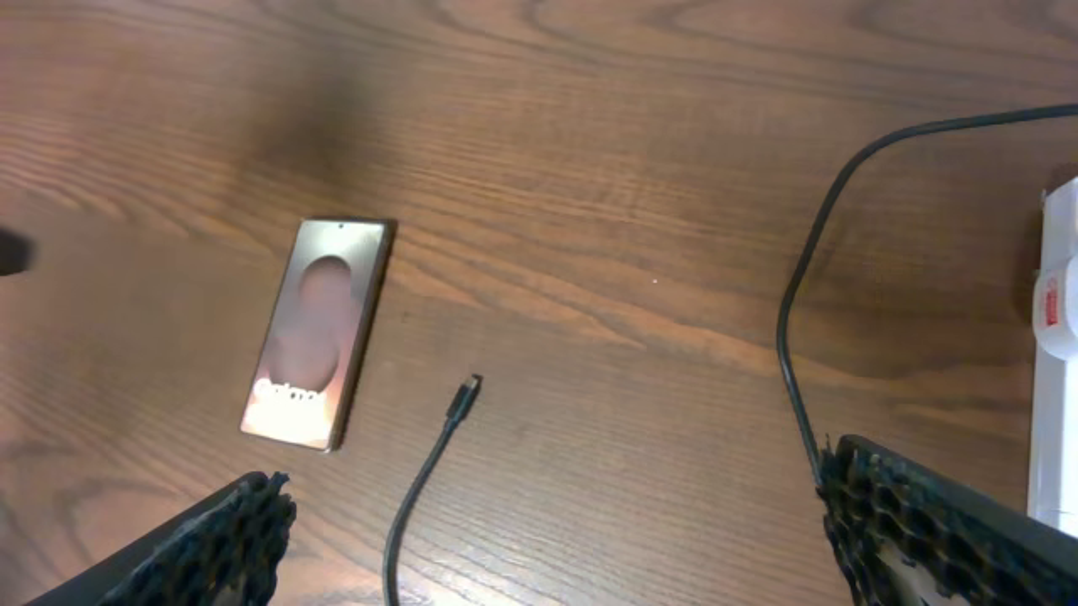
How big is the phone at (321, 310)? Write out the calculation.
Physical span: about 15.8 cm
Edge pixels: (288, 441), (345, 220)
Span in the image = sqrt((345 - 288)^2 + (441 - 220)^2) = 228 px
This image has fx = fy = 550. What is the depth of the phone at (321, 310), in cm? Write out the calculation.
Distance from the camera = focal length * physical span / span in the image = 550 * 15.8 / 228 = 38.1 cm
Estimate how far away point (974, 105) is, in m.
0.329
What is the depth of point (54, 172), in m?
0.506
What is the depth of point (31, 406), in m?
0.431
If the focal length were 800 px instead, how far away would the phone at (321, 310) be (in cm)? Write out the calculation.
Distance from the camera = focal length * physical span / span in the image = 800 * 15.8 / 228 = 55.4 cm
